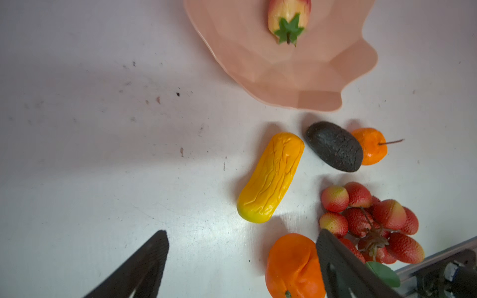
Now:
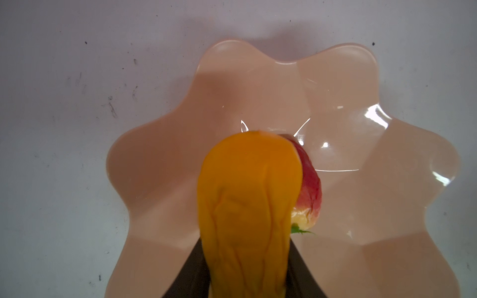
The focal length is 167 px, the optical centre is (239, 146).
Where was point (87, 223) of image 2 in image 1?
[121, 14]
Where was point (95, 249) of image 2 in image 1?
[129, 39]
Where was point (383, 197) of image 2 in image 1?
[340, 32]
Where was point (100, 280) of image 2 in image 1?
[132, 67]
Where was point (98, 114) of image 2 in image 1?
out of view
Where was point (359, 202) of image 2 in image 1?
[326, 38]
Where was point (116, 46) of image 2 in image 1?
out of view
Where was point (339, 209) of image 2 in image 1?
[315, 45]
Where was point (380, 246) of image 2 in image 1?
[338, 60]
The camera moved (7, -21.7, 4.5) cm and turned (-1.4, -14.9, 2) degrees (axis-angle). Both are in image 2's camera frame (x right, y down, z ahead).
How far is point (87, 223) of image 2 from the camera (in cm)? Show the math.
In image 1: (121, 14)
Lens distortion: small, but non-square pixels can throw off triangulation
Depth by eye ≈ 17.2 cm
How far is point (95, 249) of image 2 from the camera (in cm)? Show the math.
In image 1: (129, 39)
Lens distortion: small, but non-square pixels can throw off triangulation
Depth by eye ≈ 17.2 cm
